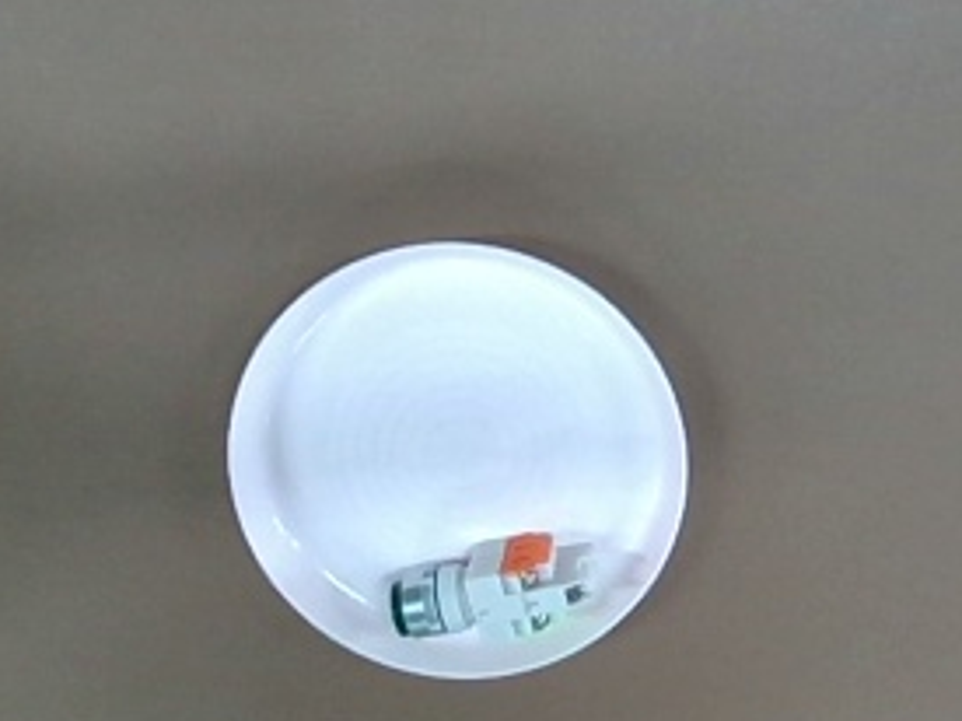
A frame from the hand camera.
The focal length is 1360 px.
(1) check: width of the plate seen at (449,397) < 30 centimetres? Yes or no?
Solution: Yes.
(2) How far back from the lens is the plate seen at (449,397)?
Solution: ~54.9 centimetres.
